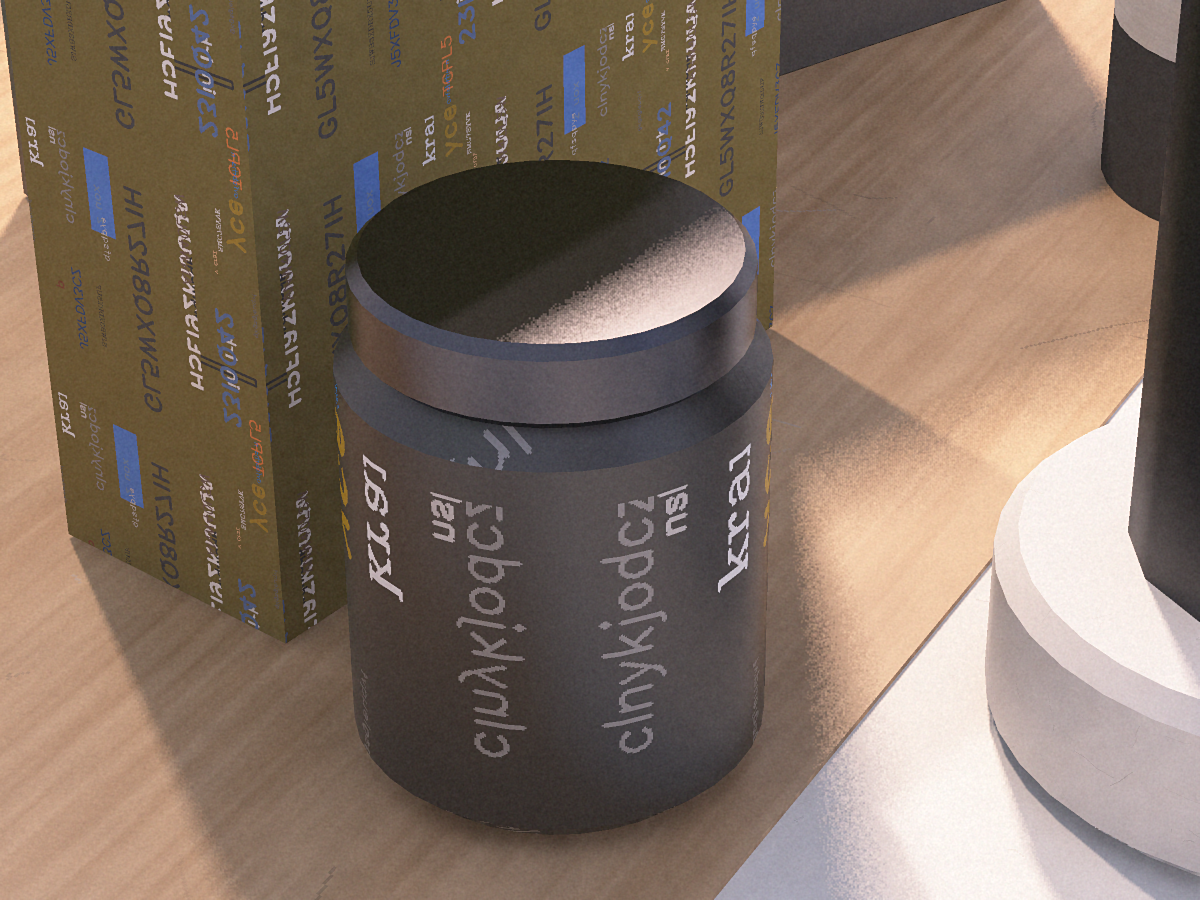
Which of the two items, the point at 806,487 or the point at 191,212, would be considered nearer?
the point at 191,212

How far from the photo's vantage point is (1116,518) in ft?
1.742

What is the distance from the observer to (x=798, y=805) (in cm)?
51.9

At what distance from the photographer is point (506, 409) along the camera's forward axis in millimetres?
464

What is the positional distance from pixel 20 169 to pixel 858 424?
0.225m

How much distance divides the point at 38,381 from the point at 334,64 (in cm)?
15.4

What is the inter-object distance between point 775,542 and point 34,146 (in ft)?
0.522

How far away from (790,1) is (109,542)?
25.9 cm

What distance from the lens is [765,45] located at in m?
0.617

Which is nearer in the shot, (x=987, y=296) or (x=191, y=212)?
(x=191, y=212)

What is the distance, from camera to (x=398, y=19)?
52.3 centimetres

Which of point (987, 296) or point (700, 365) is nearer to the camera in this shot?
point (700, 365)

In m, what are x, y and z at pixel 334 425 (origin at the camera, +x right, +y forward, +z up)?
(-0.048, 0.547, 0.004)

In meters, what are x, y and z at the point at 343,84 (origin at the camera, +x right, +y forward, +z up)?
(-0.044, 0.518, 0.062)

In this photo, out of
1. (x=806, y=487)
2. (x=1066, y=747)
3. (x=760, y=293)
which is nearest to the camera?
(x=1066, y=747)

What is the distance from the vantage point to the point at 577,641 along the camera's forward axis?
0.483 meters

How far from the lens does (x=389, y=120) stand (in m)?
0.531

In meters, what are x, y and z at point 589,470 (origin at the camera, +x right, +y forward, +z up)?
(-0.002, 0.466, -0.003)

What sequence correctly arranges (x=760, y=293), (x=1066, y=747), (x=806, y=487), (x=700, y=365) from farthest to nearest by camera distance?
1. (x=760, y=293)
2. (x=806, y=487)
3. (x=1066, y=747)
4. (x=700, y=365)

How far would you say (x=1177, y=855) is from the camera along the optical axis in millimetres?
498

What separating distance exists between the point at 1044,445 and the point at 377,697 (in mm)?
171

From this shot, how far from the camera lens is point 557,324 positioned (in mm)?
465

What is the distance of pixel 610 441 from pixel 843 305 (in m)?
0.206
